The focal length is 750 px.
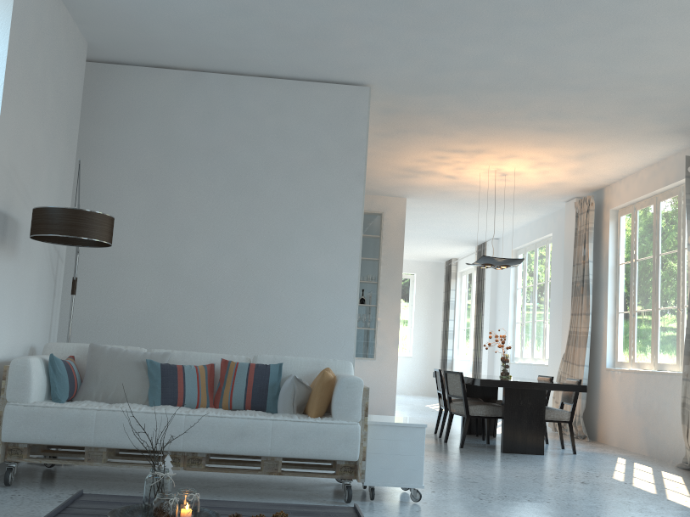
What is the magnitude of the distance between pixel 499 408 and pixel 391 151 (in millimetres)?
3104

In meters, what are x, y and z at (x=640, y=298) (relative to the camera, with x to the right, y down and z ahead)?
(3.45, 0.47, 8.85)

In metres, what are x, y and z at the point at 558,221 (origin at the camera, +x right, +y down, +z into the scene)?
(3.20, -0.56, 11.33)

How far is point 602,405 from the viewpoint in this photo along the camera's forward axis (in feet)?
30.8

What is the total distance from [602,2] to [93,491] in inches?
172

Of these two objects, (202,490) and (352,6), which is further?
(352,6)

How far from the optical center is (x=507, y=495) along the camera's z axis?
205 inches

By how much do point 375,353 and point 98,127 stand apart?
5.77m

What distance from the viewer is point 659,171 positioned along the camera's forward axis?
27.7 ft

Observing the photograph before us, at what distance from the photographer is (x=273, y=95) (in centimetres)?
646

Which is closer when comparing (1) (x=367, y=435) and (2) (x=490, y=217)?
(1) (x=367, y=435)

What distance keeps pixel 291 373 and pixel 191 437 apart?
3.14 feet

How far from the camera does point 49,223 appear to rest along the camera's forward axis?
4.27 m

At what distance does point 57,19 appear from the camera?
5.20 metres

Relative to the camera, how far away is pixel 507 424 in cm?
765

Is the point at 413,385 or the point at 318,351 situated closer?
the point at 318,351

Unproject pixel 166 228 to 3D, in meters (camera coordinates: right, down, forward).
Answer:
(-1.48, -0.25, 6.24)

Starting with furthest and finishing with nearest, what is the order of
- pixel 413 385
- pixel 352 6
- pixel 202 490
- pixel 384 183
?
pixel 413 385, pixel 384 183, pixel 352 6, pixel 202 490

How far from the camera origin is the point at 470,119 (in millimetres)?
7352

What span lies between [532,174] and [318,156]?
386 centimetres

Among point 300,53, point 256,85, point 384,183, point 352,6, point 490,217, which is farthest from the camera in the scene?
point 490,217

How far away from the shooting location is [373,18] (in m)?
5.27

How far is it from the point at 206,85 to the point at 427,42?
6.44 feet
